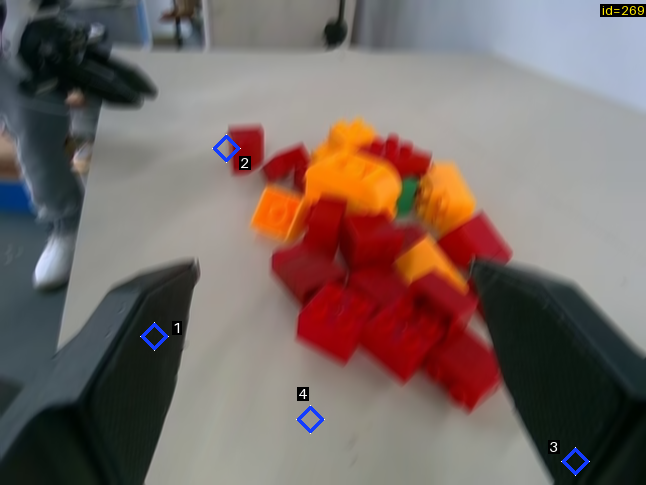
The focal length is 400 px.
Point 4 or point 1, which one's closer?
Point 1, it seems.
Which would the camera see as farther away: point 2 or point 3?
Farther: point 2
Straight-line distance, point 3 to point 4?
That's roughly 5.2 in.
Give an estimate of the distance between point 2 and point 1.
approx 13.3 in
